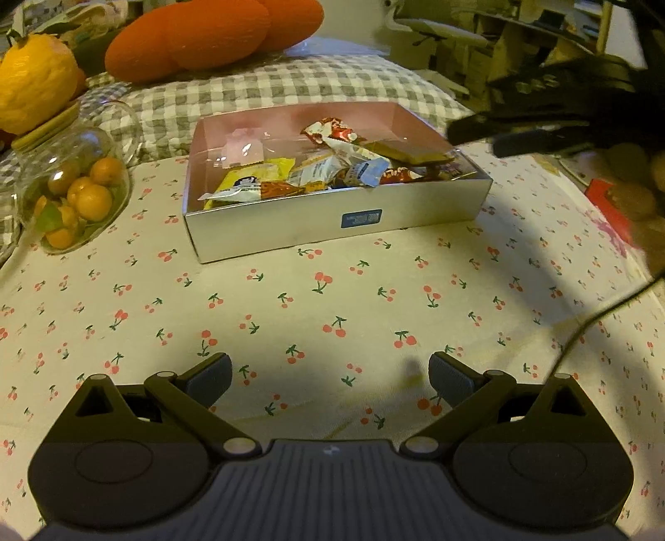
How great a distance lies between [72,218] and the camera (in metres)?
0.212

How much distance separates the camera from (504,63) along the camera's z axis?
1.492 metres

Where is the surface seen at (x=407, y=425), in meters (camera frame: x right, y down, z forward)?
(0.042, 0.077, 0.151)

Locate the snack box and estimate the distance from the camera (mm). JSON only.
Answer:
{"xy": [266, 227], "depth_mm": 207}

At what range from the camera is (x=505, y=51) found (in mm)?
1422

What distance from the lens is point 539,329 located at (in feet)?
0.623

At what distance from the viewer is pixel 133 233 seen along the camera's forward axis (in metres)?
0.239

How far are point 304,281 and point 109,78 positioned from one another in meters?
0.765

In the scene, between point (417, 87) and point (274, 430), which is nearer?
point (274, 430)

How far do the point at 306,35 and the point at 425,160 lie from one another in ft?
1.038

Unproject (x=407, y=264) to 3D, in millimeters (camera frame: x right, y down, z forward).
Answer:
(57, -13, 222)

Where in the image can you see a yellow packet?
(253, 178)

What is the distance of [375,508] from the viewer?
0.042 m

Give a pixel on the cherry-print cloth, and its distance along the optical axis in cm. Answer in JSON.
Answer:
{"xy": [332, 300], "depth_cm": 20.1}

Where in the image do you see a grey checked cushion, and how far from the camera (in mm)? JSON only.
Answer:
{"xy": [270, 89], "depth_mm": 325}

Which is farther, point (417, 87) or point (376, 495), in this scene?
point (417, 87)

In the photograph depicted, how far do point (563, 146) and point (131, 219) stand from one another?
0.372m

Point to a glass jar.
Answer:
(75, 187)

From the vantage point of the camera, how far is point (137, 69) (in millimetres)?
276

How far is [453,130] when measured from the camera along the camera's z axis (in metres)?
0.174

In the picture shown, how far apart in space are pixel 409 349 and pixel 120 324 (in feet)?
0.642

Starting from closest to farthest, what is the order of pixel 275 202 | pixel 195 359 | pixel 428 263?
pixel 195 359 → pixel 275 202 → pixel 428 263

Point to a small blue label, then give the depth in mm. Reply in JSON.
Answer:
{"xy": [360, 219], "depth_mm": 225}
